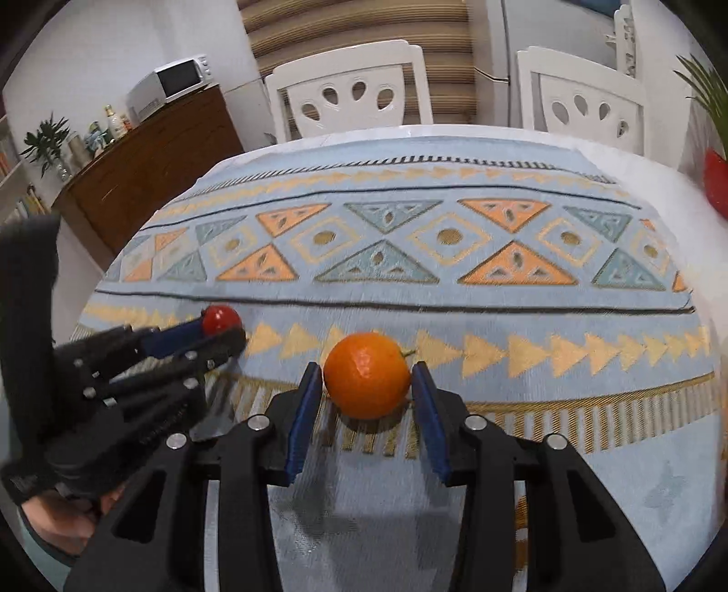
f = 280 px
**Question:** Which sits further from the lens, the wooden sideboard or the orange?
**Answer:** the wooden sideboard

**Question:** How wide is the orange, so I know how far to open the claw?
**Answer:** 0.035 metres

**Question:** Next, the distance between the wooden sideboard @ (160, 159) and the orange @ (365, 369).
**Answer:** 1.497 metres

